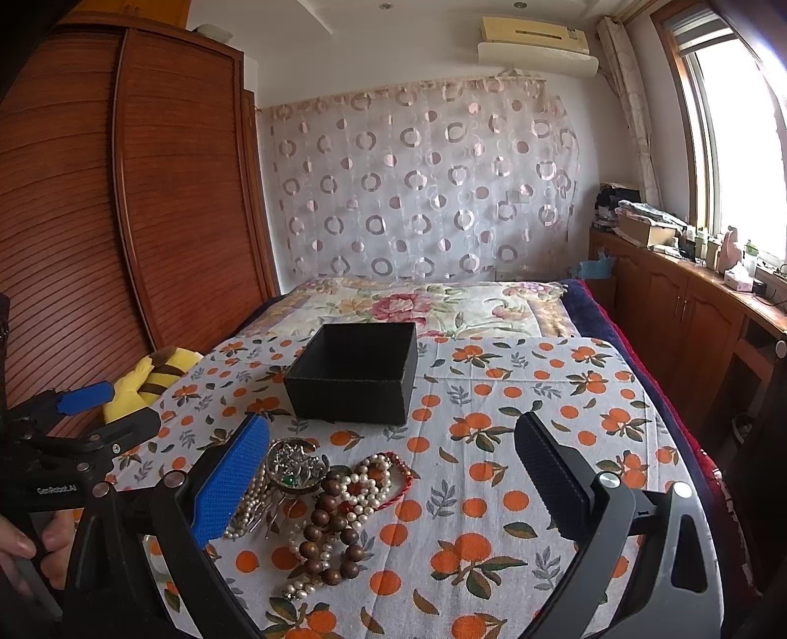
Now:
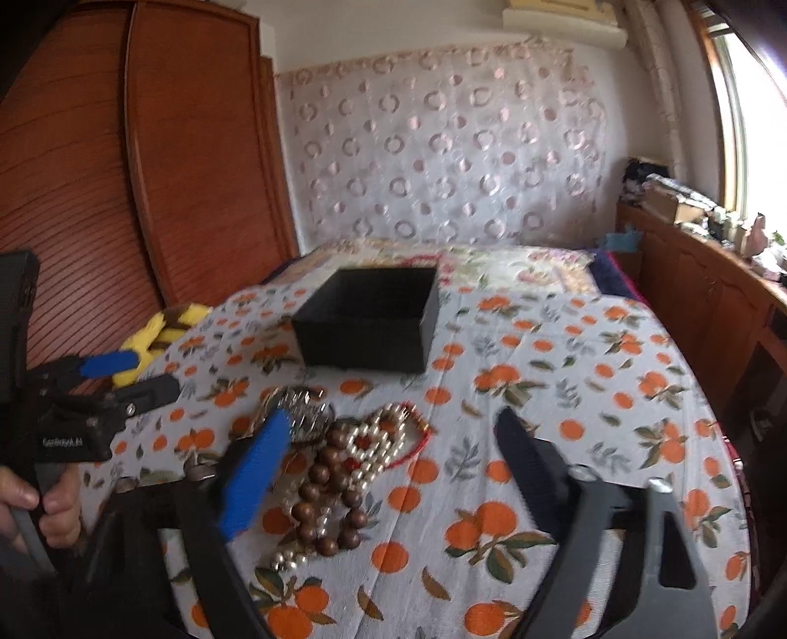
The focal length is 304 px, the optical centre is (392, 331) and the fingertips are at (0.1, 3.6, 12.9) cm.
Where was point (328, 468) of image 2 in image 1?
[327, 512]
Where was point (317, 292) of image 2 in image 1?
[304, 349]
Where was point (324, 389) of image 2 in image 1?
[316, 441]
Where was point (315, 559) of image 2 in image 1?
[321, 588]
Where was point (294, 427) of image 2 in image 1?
[292, 476]
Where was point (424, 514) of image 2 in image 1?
[411, 546]
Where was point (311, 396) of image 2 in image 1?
[305, 449]
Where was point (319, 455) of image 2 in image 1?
[319, 502]
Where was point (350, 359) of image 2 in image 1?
[338, 413]
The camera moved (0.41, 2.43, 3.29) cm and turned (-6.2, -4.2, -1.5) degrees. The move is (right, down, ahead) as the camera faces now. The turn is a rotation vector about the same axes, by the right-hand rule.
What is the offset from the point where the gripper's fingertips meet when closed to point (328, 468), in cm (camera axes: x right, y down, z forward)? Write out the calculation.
In image 1: (327, 512)
Lens distortion: too large to triangulate
Depth ≈ 18.1 cm
Right of the camera ≈ -4.2 cm
Down from the camera ≈ 8.9 cm
Offset = (right, down, depth) - fingertips = (-4.2, 8.9, 18.1) - (0.1, 3.6, 12.9) = (-4.3, 5.3, 5.2) cm
Between the fingers? no
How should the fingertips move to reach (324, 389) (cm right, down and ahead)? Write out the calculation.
In image 1: (316, 441)
Lens distortion: too large to triangulate
Depth ≈ 27.2 cm
Right of the camera ≈ -6.2 cm
Down from the camera ≈ 5.3 cm
Offset = (right, down, depth) - fingertips = (-6.2, 5.3, 27.2) - (0.1, 3.6, 12.9) = (-6.3, 1.7, 14.3) cm
Between the fingers? no
